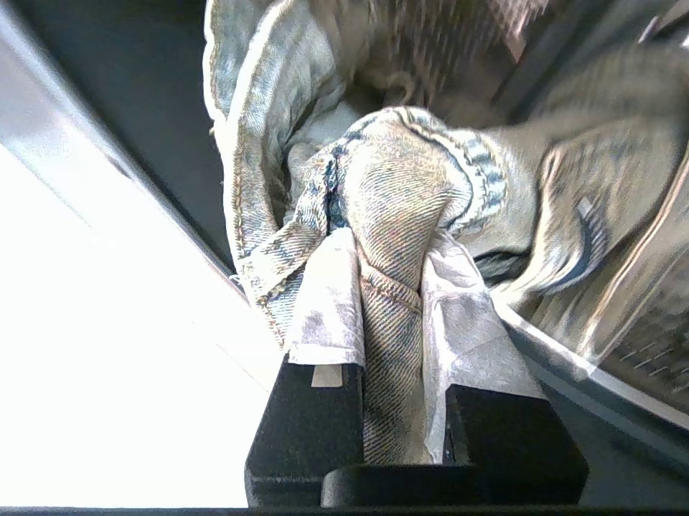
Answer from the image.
- What's the depth to the surface at (28,465)? Give it in centimeters. Round it. Number only.
= 55
- what depth is the surface at (1,436) at
Give it in centimeters. Round it. Number only.
= 55
- the depth at the surface at (26,357)? Give it in centimeters. Round it. Number only.
= 57
- What's the range from the camera to the surface at (52,459)? Give it in centimeters. Round it. Number only.
= 55
- What's the camera depth reading for the surface at (41,407)? Give it in centimeters. Round it. Number only.
= 56
- From where this photo was taken, how far away is the surface at (176,450)? Give it in centimeters. Round it. Number only.
= 58
